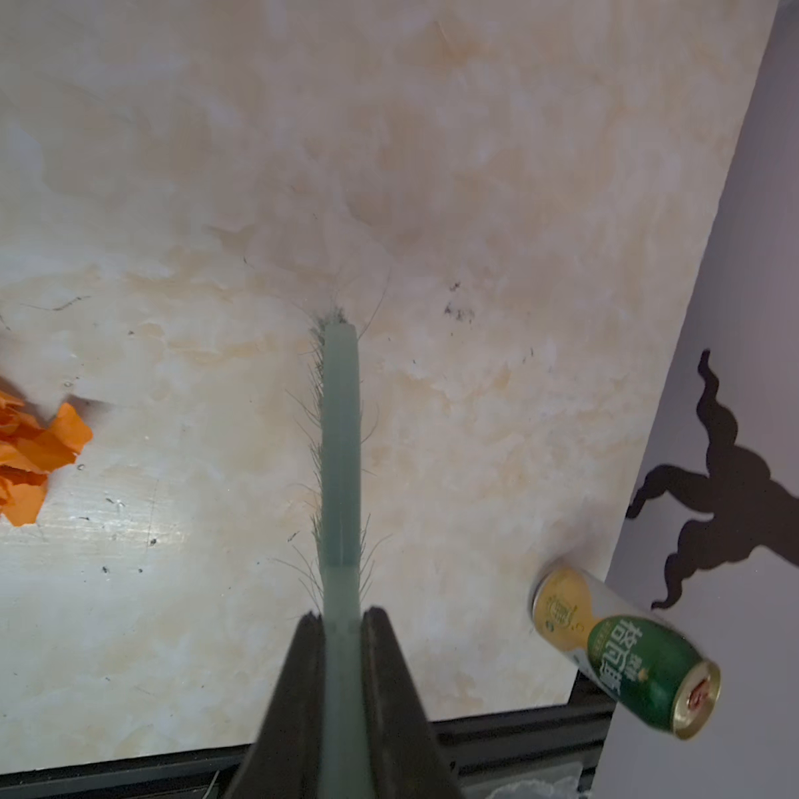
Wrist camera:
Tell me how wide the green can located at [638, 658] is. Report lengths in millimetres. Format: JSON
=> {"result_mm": 59}
